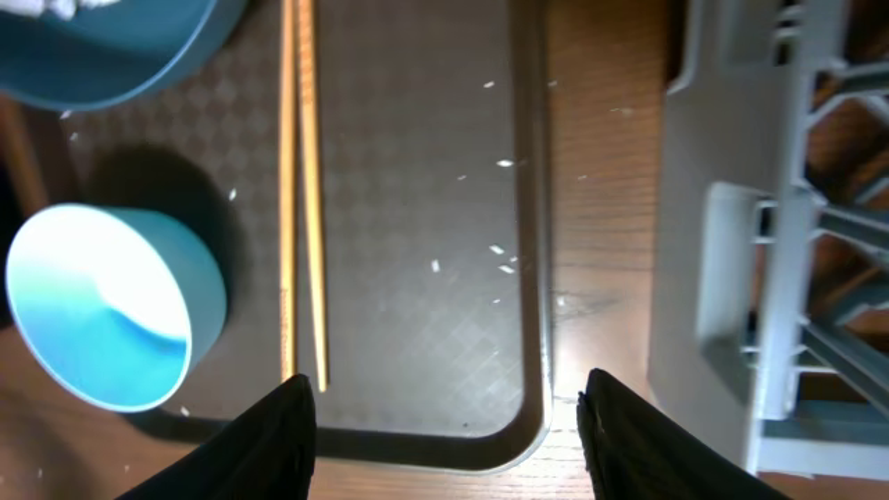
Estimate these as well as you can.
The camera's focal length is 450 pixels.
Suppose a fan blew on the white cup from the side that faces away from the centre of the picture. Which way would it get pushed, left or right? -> right
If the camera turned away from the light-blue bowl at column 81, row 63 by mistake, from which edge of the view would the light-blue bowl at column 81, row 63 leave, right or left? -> left
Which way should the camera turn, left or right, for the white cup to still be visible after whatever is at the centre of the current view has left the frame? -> left
